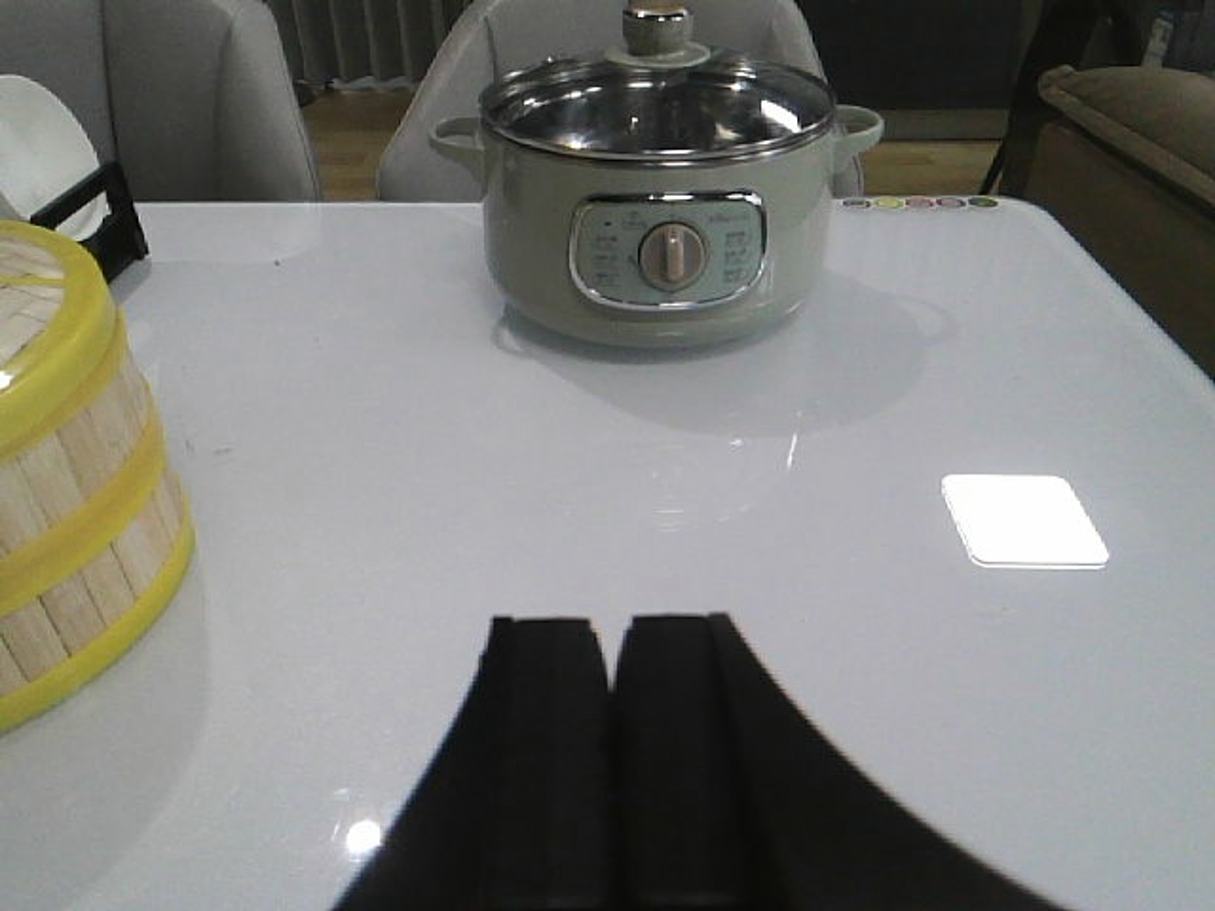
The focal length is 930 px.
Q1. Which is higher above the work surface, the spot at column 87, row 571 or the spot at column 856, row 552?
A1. spot at column 87, row 571

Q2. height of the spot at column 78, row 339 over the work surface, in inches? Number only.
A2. 5.5

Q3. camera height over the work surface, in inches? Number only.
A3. 12.6

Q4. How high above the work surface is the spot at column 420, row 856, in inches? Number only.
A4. 9.8

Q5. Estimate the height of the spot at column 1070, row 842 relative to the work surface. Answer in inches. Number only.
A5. 0.0

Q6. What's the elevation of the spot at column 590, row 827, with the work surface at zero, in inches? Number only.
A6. 9.7

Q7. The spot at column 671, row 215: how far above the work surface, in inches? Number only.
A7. 4.3

